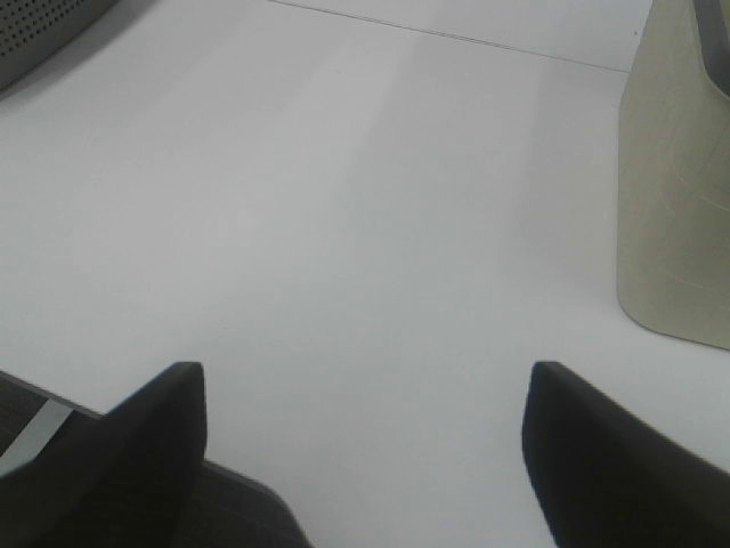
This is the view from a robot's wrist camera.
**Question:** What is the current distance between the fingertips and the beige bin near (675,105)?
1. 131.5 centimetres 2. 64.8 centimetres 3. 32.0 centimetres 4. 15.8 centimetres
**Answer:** 3. 32.0 centimetres

